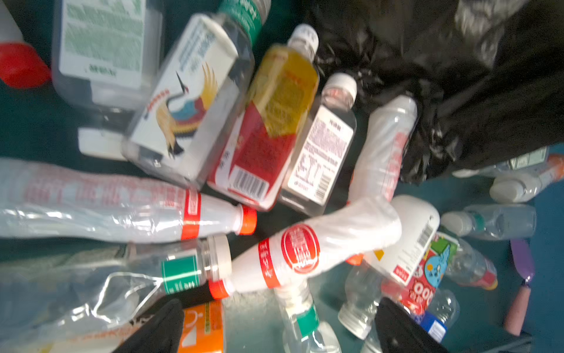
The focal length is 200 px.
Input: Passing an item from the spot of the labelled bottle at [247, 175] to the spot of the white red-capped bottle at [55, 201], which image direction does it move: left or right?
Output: Left.
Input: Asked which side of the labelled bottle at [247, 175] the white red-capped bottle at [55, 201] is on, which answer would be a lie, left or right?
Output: Right.
